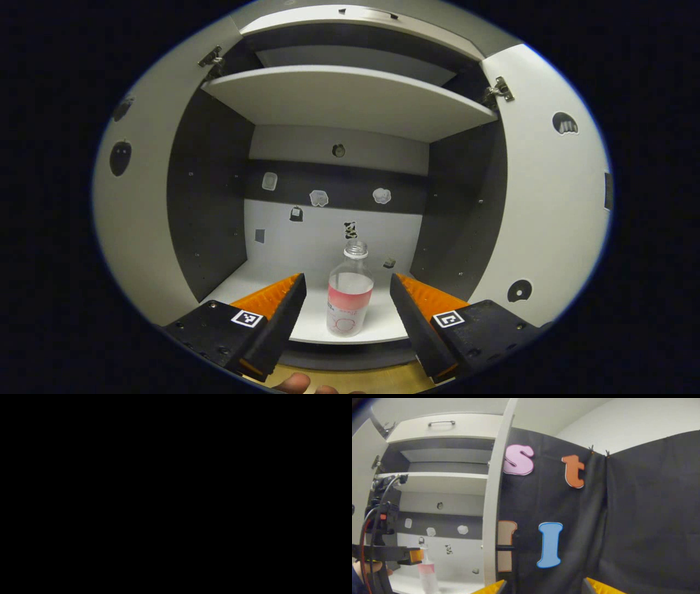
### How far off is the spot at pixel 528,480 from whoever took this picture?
It's about 0.960 meters away.

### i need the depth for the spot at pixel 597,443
That's 1.377 meters.

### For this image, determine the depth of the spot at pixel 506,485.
0.921 meters from the camera.

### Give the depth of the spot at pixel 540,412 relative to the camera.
1.871 meters, roughly.

